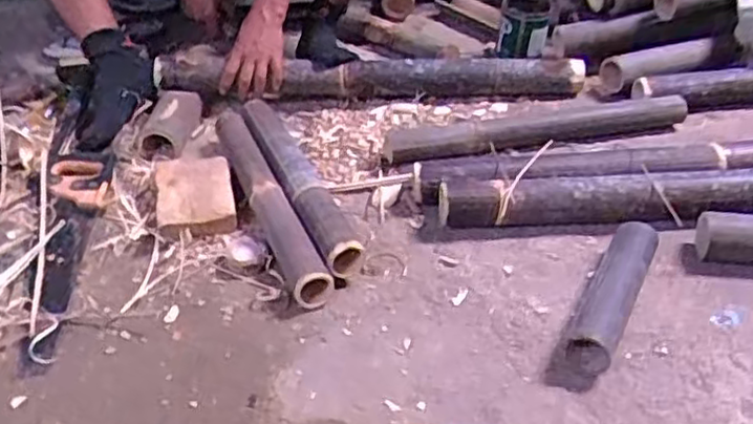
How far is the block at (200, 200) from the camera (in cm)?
119.8
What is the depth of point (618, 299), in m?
0.974
